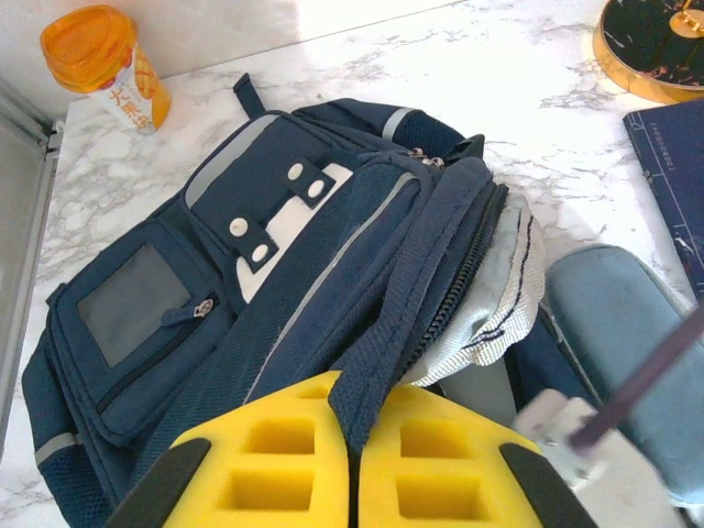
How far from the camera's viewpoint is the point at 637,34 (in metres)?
0.405

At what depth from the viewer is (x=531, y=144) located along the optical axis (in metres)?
0.406

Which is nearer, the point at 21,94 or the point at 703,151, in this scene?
the point at 703,151

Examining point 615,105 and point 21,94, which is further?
point 21,94

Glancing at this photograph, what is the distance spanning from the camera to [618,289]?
0.308 meters

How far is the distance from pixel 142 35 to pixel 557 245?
485 mm

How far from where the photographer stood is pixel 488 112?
42.8cm

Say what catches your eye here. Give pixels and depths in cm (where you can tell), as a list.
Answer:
- large navy student bag [297, 253]
- light-blue pencil case [616, 330]: 29.7 cm

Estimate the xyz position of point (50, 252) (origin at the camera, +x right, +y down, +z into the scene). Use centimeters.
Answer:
(-33.1, -1.1, 46.9)

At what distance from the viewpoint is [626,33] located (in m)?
0.407

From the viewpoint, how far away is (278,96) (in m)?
0.490

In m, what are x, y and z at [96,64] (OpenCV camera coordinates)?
(-0.252, -0.196, 0.422)

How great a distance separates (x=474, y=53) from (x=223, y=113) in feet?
0.942

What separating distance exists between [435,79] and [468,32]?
0.241 ft

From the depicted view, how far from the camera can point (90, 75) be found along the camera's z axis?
16.56 inches

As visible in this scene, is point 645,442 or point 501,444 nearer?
point 501,444

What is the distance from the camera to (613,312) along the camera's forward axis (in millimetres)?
302

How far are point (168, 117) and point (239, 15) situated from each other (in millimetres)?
143
